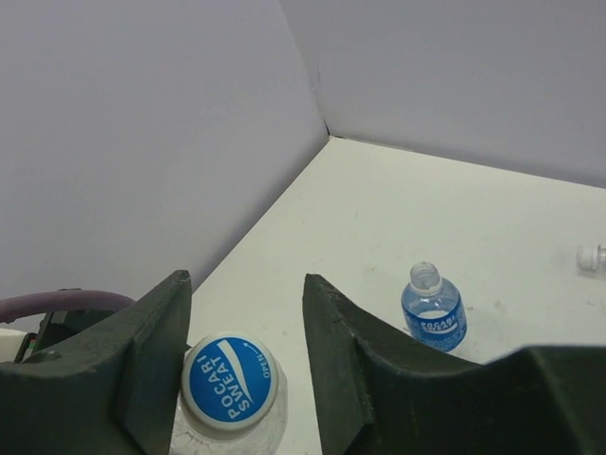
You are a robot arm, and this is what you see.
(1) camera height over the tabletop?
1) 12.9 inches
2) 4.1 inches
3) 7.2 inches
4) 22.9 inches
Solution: 4
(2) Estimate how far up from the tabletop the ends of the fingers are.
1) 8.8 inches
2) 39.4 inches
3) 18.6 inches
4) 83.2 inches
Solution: 3
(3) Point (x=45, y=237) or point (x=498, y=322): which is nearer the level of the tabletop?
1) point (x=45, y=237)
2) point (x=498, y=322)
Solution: 2
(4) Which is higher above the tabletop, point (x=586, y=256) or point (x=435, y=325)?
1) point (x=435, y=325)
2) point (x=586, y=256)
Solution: 1
